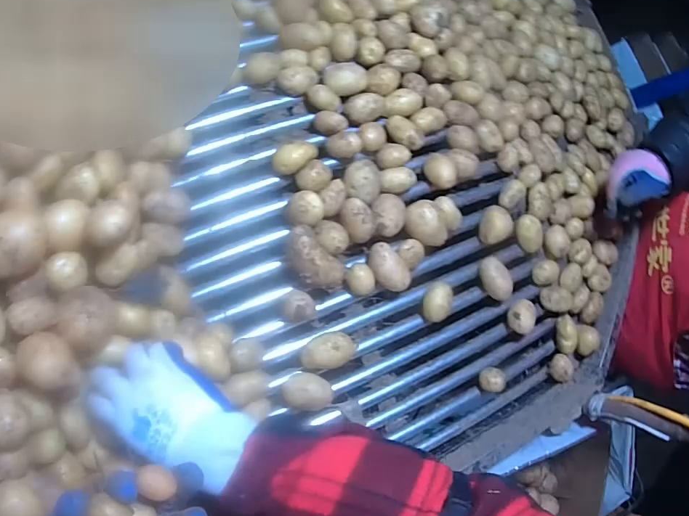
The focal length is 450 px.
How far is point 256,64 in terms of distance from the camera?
48.1cm

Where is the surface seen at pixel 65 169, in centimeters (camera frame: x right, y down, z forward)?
(-24.1, -8.9, 33.8)

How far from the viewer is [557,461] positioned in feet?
2.218

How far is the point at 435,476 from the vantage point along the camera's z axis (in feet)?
0.951

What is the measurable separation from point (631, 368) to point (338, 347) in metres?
0.591

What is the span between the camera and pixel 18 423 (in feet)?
0.841

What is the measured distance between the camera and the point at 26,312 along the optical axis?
0.279m

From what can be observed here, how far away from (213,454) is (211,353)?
0.113 m

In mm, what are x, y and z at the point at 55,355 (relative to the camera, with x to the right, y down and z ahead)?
(-221, 70, 284)

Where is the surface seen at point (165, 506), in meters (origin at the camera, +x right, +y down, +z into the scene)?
(-0.120, 0.173, 0.257)

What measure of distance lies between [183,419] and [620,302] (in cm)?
65.0

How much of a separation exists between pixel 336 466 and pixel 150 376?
6.07 inches

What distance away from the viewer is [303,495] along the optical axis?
27.0 centimetres

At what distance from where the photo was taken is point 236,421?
316mm

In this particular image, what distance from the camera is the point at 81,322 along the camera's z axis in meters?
0.308

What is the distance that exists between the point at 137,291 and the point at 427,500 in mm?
312

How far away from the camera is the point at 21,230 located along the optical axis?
0.264 metres
